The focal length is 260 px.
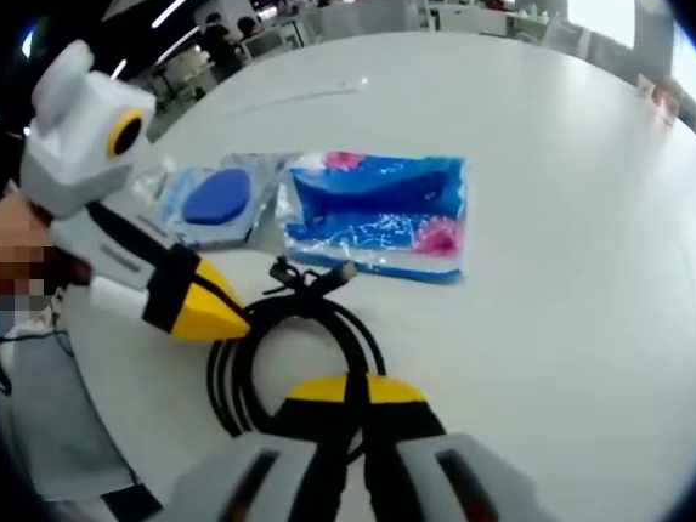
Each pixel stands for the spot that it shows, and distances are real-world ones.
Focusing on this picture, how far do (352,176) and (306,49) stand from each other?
90.7cm

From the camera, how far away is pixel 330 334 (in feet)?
0.498

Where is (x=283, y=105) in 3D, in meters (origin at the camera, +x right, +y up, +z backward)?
(-0.113, 0.270, -0.370)

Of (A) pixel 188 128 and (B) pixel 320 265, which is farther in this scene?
(A) pixel 188 128

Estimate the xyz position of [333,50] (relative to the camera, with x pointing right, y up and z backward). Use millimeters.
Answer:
(-48, 630, -565)

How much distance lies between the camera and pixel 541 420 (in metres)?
0.090

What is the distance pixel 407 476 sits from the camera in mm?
44

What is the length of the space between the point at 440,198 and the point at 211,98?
0.889 meters

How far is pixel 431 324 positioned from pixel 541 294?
0.077 metres

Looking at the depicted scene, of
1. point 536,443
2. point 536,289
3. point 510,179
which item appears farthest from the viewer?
point 510,179

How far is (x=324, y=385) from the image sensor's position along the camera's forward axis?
9.0 cm

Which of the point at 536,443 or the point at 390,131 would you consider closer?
the point at 536,443

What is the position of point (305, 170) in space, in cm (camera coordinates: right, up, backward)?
(-3.5, 7.3, -19.5)

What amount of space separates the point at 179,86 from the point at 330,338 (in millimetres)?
5520

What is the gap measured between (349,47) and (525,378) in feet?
2.668

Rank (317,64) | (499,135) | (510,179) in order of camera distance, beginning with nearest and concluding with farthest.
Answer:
(510,179) → (499,135) → (317,64)

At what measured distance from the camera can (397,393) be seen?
0.084 meters

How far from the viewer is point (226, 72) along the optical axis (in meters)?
2.469

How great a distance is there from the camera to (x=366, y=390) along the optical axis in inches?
3.47

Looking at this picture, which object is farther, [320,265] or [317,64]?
[317,64]

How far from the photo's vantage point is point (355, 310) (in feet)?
0.514

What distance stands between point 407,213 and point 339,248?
0.177 ft

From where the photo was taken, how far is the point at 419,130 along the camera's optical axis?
0.773 ft
